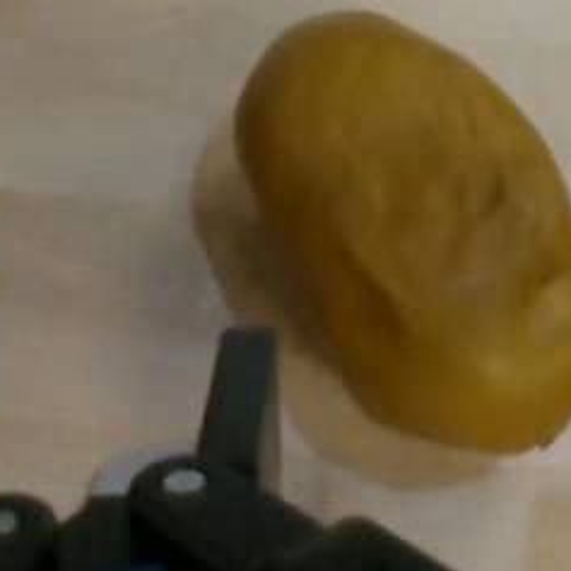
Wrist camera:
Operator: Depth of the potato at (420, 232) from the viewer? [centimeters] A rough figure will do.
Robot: approx. 26 centimeters
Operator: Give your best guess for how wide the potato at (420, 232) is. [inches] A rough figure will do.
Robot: approx. 2 inches
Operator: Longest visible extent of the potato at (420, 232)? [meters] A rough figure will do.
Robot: approx. 0.09 meters
